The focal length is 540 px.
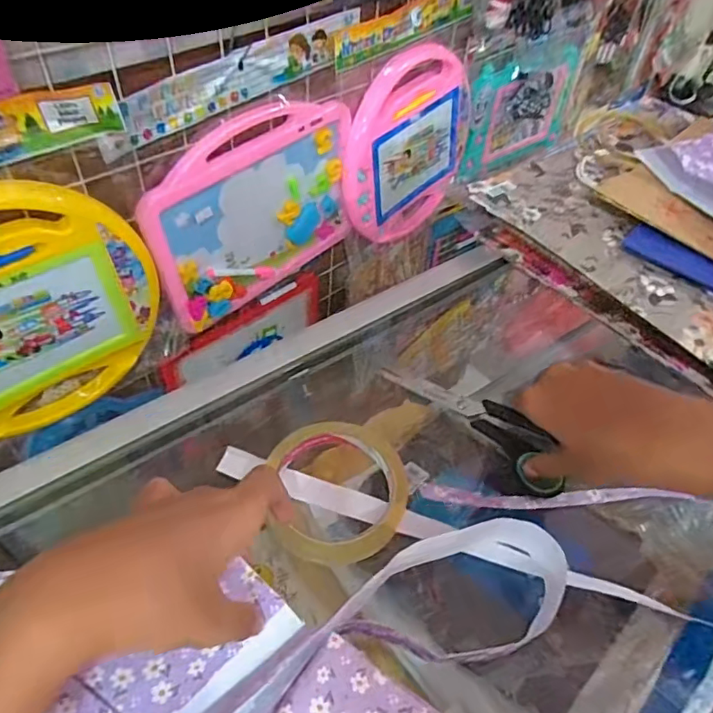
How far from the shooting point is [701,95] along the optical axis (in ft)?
6.621

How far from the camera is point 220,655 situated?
0.263 meters

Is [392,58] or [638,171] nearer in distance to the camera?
[638,171]

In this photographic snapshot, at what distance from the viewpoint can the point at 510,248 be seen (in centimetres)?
52.4

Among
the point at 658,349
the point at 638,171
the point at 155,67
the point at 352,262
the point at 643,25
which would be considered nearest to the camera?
the point at 658,349

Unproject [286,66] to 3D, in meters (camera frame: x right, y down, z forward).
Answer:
(-0.077, -0.318, 0.595)

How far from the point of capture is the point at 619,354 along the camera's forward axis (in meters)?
0.478

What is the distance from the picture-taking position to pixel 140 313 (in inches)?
23.94

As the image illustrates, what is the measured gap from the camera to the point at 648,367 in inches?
18.26

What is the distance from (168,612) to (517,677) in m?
0.336

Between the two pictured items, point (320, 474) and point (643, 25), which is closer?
point (320, 474)

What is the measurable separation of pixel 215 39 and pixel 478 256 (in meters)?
0.331

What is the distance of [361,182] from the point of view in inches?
29.40

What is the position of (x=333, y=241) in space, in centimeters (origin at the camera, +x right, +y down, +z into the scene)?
(-3.4, -17.4, 81.4)

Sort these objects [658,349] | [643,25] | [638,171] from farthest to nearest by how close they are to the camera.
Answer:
[643,25], [638,171], [658,349]

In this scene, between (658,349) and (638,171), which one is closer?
(658,349)

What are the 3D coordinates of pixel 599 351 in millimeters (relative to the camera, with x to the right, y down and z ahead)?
(219, -4, 487)

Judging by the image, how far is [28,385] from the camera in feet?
1.908

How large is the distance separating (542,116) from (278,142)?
56.6cm

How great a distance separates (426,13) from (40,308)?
0.582m

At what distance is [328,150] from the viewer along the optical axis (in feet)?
2.291

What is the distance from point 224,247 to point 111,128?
0.219 m

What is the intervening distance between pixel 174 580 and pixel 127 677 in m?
0.094
